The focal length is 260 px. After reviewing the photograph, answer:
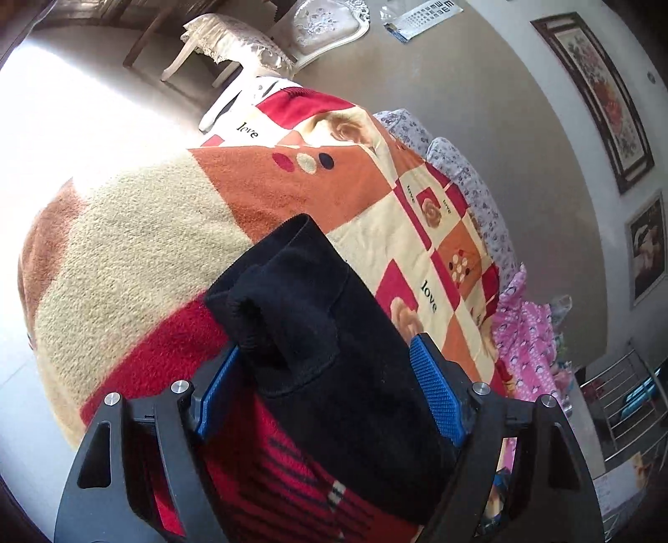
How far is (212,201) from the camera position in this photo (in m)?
0.145

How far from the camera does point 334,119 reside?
1.766 feet

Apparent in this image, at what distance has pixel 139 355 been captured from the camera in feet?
0.252

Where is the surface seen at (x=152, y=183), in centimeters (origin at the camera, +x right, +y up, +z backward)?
(-9.8, 5.0, -11.1)

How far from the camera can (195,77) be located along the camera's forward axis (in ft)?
3.369

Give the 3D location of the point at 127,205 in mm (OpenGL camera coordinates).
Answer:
(-100, 33, -94)

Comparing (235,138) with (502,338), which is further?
(502,338)

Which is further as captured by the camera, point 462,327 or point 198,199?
point 462,327

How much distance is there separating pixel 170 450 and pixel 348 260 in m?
0.232

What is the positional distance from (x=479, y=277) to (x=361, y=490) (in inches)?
41.46

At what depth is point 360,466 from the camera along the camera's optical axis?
0.113 m

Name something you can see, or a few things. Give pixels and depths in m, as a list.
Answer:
- pink quilt (526, 334): 1.193 m

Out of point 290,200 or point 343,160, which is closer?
point 290,200

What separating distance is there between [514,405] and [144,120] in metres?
1.257

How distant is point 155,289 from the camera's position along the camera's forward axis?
0.094 m

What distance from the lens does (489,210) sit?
3.393 ft

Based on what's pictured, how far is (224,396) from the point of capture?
0.082 m

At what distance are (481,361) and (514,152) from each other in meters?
1.307
